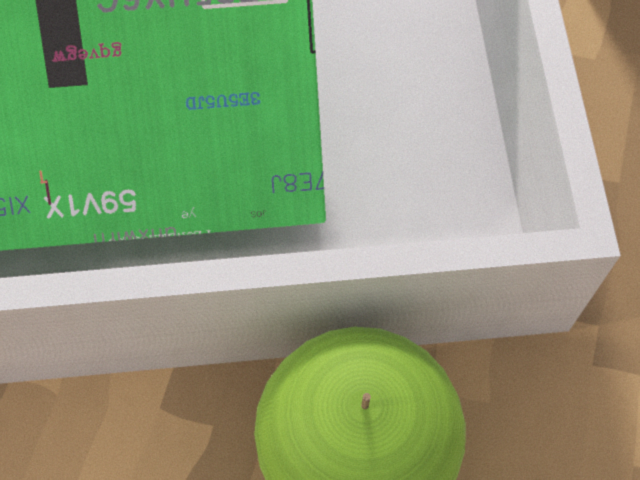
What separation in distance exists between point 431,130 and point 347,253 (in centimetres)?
12.3

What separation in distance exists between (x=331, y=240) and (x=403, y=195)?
0.04 m

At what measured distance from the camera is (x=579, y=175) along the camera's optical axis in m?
0.36

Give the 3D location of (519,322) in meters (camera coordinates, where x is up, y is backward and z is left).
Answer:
(-0.032, -0.403, -0.077)

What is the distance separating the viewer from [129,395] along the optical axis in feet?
1.33

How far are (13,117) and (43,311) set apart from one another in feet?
0.23

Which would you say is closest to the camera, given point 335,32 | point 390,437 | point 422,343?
point 390,437

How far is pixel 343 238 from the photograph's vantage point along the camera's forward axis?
16.98 inches

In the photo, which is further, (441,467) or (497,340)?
(497,340)

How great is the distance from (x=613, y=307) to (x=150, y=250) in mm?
191

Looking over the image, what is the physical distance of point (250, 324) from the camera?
1.229ft

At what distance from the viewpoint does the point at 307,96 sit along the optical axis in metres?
0.37

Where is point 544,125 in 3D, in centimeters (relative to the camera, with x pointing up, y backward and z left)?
(4.3, -38.7, -8.4)

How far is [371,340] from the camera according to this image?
352 mm

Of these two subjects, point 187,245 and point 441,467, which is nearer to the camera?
point 441,467

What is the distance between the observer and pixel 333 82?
46.3 centimetres

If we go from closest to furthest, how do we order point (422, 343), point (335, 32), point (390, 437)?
point (390, 437) < point (422, 343) < point (335, 32)

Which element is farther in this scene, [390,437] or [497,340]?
[497,340]

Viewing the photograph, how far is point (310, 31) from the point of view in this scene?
0.36m

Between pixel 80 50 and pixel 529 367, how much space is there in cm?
21.0

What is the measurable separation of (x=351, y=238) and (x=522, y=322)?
0.08 m

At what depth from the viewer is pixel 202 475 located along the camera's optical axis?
0.39 meters

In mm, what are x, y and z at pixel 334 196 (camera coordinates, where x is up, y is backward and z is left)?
(18, -439, -6)
